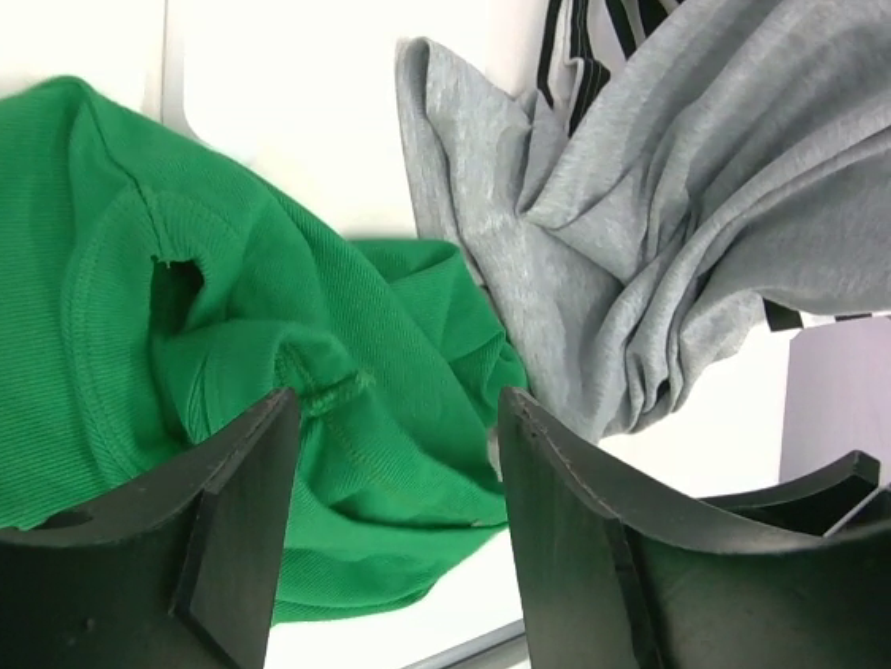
The arm's lateral step to align the jaws with the green fabric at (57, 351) is eleven centimetres to the left.
To be level with the green fabric, the gripper must still advance four centimetres.
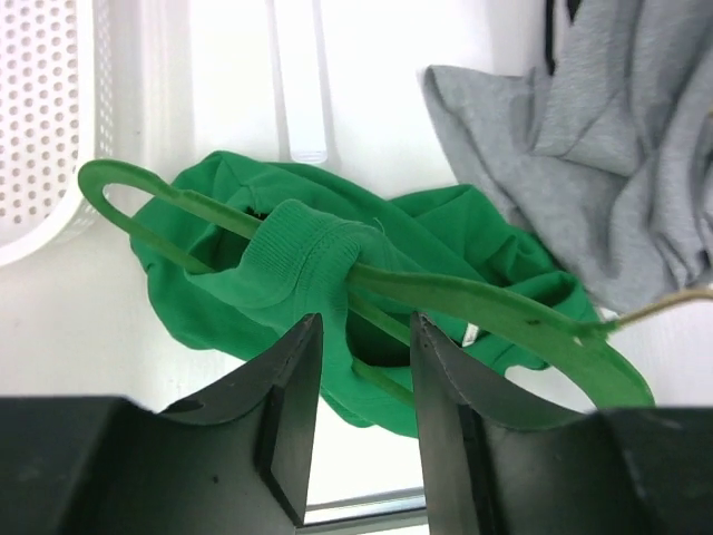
To be level with the green fabric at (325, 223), the gripper must still advance four centimetres.
